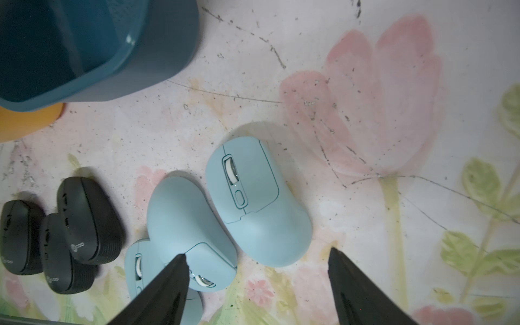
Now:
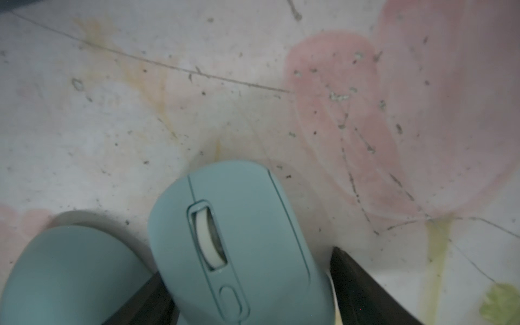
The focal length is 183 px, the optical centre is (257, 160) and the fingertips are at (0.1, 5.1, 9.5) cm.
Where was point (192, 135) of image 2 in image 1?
[234, 127]
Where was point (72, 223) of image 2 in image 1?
[175, 177]
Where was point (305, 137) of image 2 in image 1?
[292, 126]
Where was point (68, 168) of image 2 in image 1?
[176, 147]
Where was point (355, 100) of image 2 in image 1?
[318, 104]
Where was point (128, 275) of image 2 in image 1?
[200, 202]
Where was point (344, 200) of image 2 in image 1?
[320, 163]
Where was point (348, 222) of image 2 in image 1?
[324, 178]
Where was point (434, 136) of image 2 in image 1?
[371, 121]
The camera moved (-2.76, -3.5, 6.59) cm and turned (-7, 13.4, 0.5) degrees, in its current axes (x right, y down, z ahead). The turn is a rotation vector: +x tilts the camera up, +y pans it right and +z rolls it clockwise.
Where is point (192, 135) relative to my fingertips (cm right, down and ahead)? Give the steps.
Same point in image 1: (234, 127)
Lens distortion: small, but non-square pixels can throw off triangulation
Depth by eye ≈ 8.2 cm
Right of the camera = (x − centre x) × depth ÷ focal length = (192 − 257) × 8.2 ÷ 183 = -2.9 cm
Down from the camera = (y − centre y) × depth ÷ focal length = (135 − 160) × 8.2 ÷ 183 = -1.1 cm
Offset = (right, down, depth) − fingertips = (-2.9, -1.1, 8.2) − (0.1, 5.1, 9.5) = (-3.0, -6.2, -1.3) cm
Is that point where the fingertips would close? no
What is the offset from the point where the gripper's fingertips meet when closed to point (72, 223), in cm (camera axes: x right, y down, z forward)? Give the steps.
Same point in image 1: (175, 177)
Lens distortion: small
Corrected for the turn = (175, 177) rotated by (7, -13.4, -0.5) degrees = (117, 156)
Parallax in y = 156 − 223 = -67 px
Pixels from centre = 156 − 160 = -4 px
Depth = (focal length × move down − pixels from centre × move ahead) ÷ parallax = (183 × (-3.5) − (-4) × 6.59) ÷ (-67) = (-640.5 − (-26.36)) ÷ (-67) = -614.14 ÷ (-67) = 9.2 cm
Right of the camera ≈ -9.3 cm
Down from the camera ≈ 3.0 cm
Offset = (right, down, depth) − fingertips = (-9.3, 3.0, 9.2) − (0.1, 5.1, 9.5) = (-9.4, -2.1, -0.3) cm
Is that point where the fingertips would close? no
